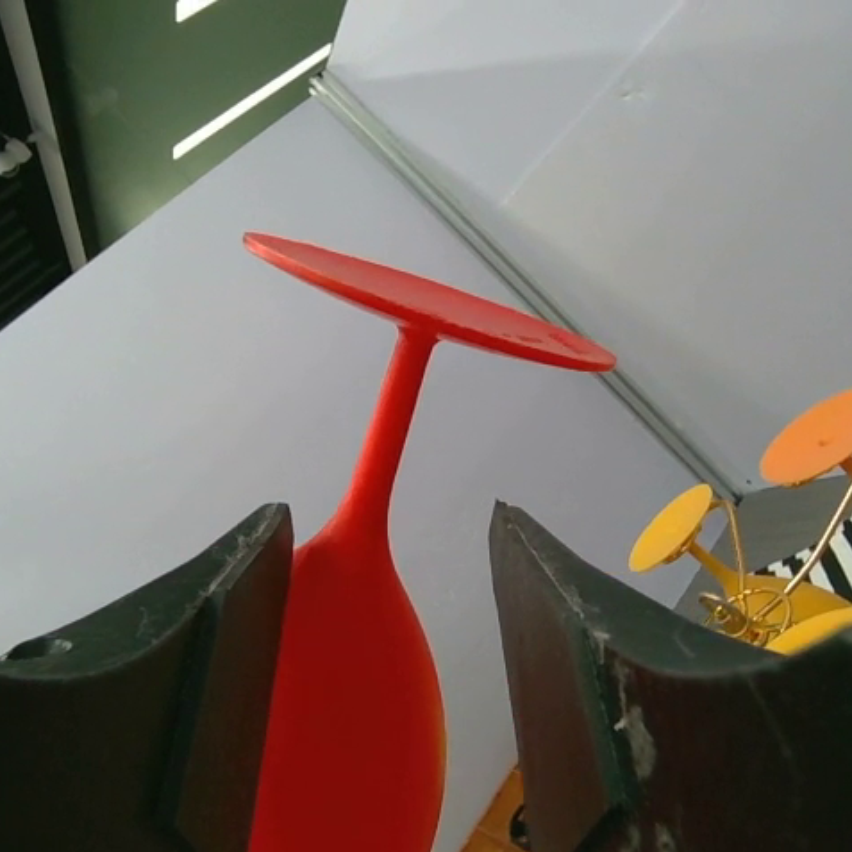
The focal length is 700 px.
the stem seen at (363, 509) left/right from fingers: Left 0.005 metres.
